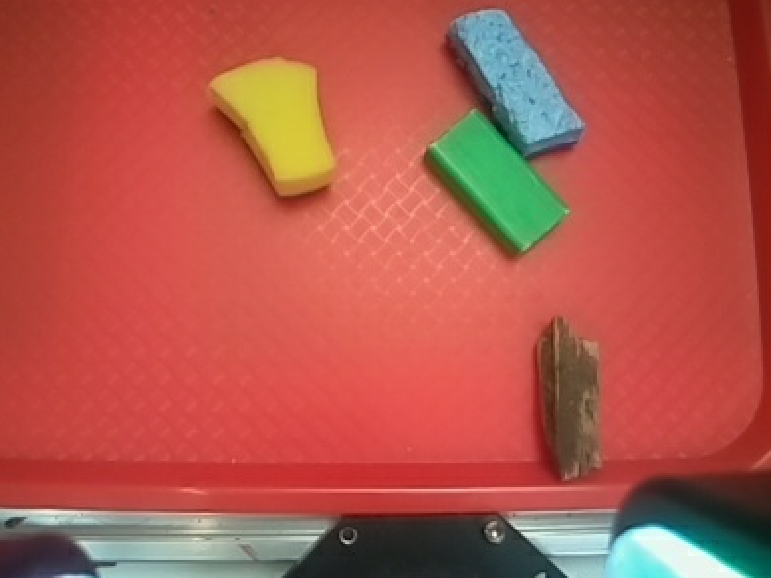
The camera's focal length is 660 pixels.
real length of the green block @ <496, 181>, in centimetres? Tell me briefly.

Based on the photo, the length of the green block @ <496, 181> is estimated at 6.1 centimetres.

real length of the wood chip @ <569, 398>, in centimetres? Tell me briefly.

Based on the photo, the length of the wood chip @ <569, 398> is estimated at 6.5 centimetres.

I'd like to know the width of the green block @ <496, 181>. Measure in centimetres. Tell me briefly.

In reality, the green block @ <496, 181> is 3.1 centimetres wide.

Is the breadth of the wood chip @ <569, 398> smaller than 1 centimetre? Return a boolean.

false

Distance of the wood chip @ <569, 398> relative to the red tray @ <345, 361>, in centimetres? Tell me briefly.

The wood chip @ <569, 398> lies at a distance from the red tray @ <345, 361> of about 9.5 centimetres.

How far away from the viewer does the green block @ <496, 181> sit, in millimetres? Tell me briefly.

The green block @ <496, 181> lies at roughly 278 millimetres from the camera.

